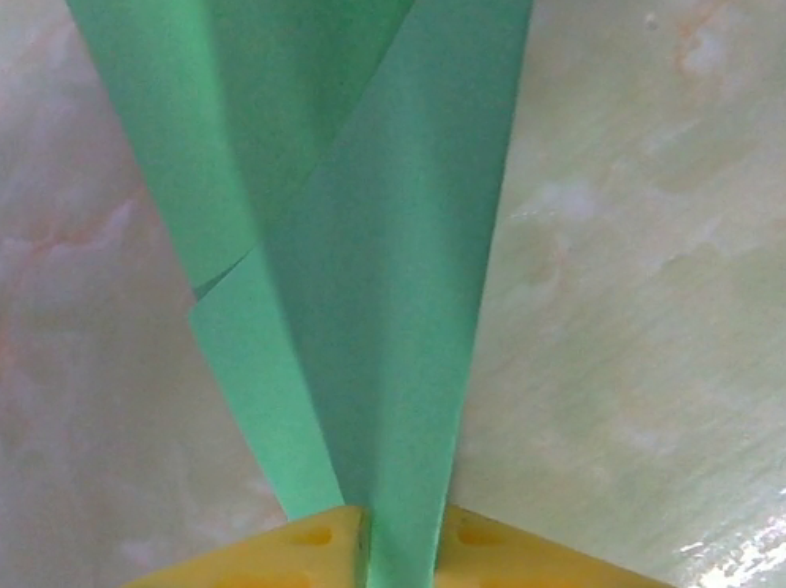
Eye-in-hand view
For the fingers to point right at the paper @ [358, 162], the wrist-cam view says move up.
The fingertips would draw level with the paper @ [358, 162] after a forward move of 4.1 centimetres.
The left/right displacement of the paper @ [358, 162] relative to the tool tip is 0.7 centimetres to the left.
